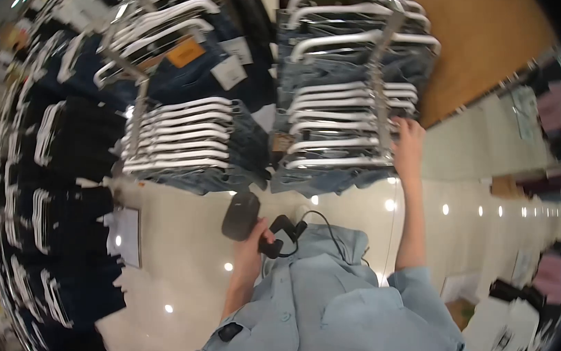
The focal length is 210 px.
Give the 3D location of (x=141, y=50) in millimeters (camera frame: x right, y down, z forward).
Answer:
(-371, -349, 416)

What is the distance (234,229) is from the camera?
393 mm

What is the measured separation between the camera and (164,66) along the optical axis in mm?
454

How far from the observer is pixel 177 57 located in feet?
1.463

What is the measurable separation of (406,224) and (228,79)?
620 millimetres

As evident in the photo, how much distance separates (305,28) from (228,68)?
26.8 centimetres

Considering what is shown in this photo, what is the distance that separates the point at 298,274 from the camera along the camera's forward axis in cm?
35.1

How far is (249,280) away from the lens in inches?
15.11

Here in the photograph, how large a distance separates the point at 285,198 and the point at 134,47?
1.411 m

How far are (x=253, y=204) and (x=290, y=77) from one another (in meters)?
0.285

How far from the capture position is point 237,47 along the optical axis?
54.1cm

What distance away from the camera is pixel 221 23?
1.425 feet

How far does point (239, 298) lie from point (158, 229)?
1.676m

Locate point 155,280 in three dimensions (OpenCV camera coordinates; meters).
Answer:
(-1.201, 1.019, 1.620)

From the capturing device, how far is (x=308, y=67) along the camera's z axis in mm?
419

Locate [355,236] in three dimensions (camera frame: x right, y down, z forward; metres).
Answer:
(0.200, 0.159, 0.519)

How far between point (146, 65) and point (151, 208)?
1.591 metres

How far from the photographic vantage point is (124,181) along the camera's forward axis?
1.771 meters
